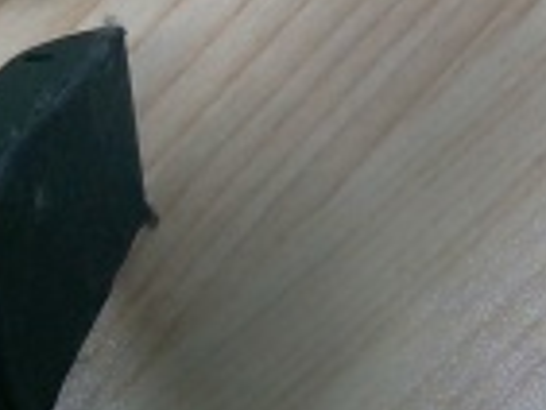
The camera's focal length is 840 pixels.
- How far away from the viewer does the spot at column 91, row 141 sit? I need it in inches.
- 3.4 in.
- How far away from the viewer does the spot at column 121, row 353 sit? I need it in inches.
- 4.0 in.
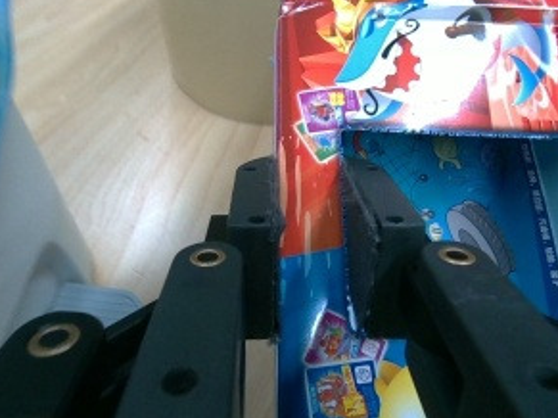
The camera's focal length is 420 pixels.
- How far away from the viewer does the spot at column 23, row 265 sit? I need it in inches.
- 4.9 in.
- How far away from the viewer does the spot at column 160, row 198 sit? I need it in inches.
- 9.1 in.
